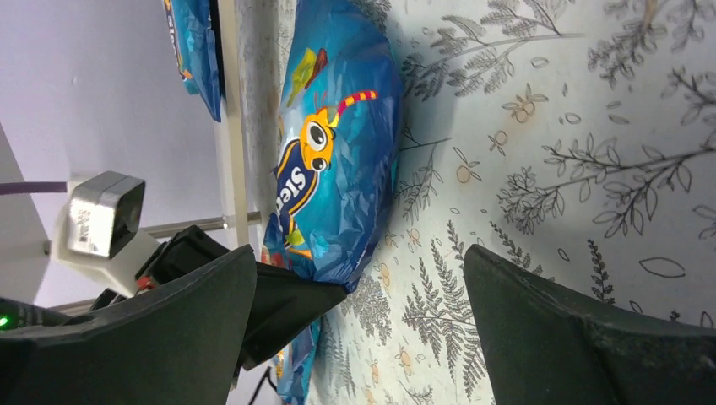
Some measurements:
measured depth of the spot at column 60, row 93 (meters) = 0.622
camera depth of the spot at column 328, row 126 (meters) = 0.196
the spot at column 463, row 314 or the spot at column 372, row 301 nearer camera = spot at column 463, row 314
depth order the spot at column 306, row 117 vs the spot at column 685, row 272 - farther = spot at column 306, row 117
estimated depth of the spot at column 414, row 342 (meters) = 0.230
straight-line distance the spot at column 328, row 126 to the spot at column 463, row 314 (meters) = 0.119
